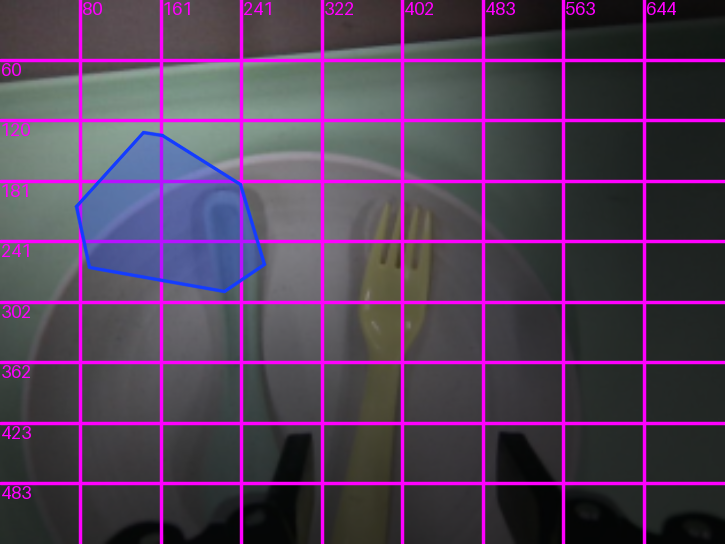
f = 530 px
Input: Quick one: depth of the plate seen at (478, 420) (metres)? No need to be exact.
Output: About 0.22 metres from the camera.
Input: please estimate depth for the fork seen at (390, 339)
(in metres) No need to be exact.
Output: 0.20 metres or so.
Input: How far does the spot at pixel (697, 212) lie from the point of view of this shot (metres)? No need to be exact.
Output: Roughly 0.21 metres.
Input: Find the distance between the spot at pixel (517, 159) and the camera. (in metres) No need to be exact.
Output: Around 0.21 metres.
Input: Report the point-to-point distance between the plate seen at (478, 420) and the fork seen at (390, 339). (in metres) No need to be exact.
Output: My estimate is 0.05 metres.
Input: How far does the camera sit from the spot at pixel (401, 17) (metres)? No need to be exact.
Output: I'd estimate 0.20 metres.
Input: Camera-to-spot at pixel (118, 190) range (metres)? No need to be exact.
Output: It's about 0.20 metres away.
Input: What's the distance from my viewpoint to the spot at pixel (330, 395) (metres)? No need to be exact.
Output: That's 0.21 metres.
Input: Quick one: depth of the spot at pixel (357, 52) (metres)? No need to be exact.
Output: It's roughly 0.20 metres from the lens.
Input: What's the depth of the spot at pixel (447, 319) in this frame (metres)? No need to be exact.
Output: Around 0.21 metres.
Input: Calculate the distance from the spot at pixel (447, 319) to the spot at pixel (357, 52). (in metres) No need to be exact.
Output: roughly 0.11 metres
